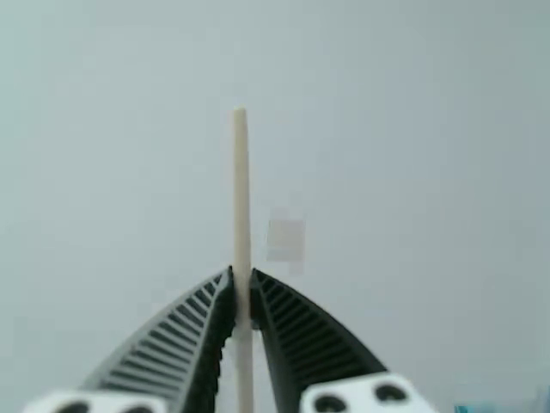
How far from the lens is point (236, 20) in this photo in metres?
0.485

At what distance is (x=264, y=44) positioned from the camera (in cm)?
49.6

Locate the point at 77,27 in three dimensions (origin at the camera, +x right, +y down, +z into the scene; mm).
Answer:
(-217, -201, 444)

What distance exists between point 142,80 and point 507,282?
0.599 meters

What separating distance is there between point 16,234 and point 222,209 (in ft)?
0.771

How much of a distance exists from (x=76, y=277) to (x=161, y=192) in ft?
0.458

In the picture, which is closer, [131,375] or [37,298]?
[131,375]

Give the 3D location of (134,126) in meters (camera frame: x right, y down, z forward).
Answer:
(-0.160, -0.093, 0.466)

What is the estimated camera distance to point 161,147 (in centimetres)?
47.5

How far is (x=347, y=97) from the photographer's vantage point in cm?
52.5

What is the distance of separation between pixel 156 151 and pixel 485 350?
57.1 cm

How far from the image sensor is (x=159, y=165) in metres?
0.476

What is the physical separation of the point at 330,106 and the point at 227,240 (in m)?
0.224

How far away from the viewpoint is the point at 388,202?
552mm

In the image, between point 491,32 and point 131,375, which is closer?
point 131,375

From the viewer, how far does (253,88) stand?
498 millimetres

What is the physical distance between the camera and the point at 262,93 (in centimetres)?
50.1

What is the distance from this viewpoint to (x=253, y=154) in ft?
1.661

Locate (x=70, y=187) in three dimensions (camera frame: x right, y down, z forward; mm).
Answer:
(-231, -20, 456)

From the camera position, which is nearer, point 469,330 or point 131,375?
point 131,375

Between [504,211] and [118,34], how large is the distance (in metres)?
0.584
